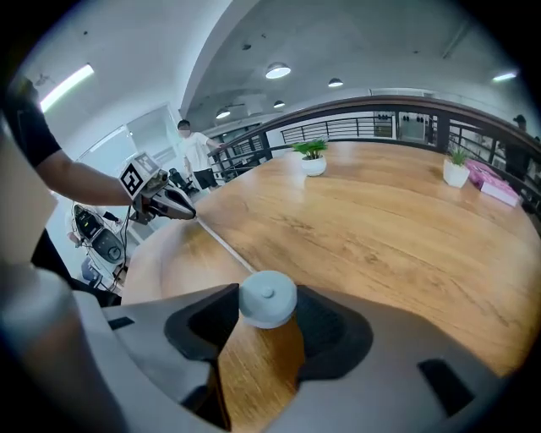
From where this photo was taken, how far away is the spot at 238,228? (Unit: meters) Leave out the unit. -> 0.218
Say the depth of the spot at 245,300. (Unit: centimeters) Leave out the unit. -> 9.4
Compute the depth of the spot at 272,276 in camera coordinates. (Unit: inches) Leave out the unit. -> 4.1
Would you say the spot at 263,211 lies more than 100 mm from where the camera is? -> yes
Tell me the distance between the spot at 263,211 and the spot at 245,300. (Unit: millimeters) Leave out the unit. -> 167
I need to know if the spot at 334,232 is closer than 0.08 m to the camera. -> no
